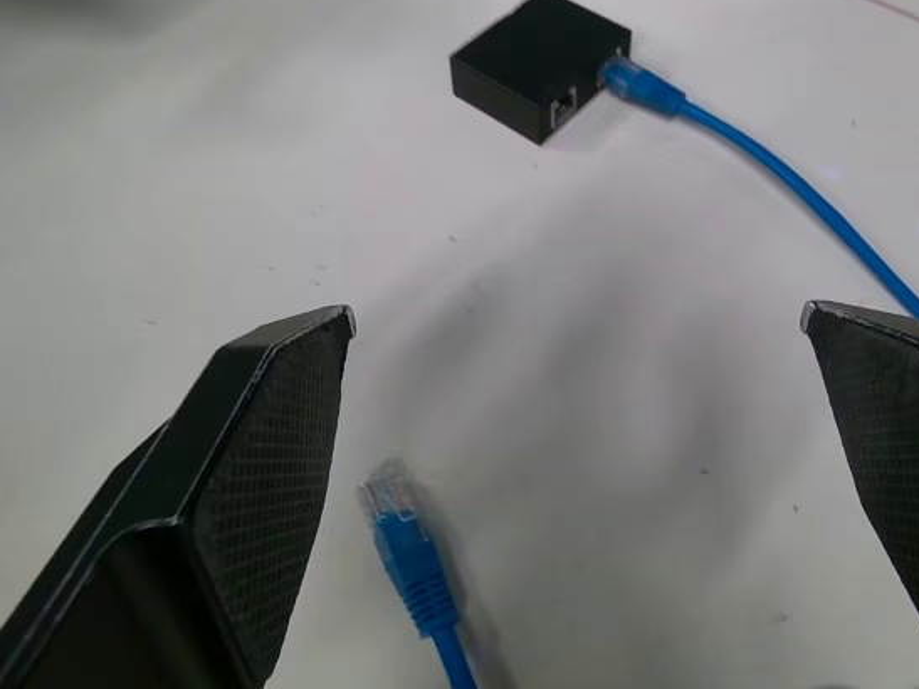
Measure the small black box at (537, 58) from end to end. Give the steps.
True size ≈ 4.5 cm
Endpoints: (500, 20), (584, 105)
Size in pixels = sqrt((584 - 500)^2 + (105 - 20)^2) = 120 px
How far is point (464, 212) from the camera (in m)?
0.214
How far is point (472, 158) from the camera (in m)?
0.227
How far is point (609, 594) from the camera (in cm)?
15.0
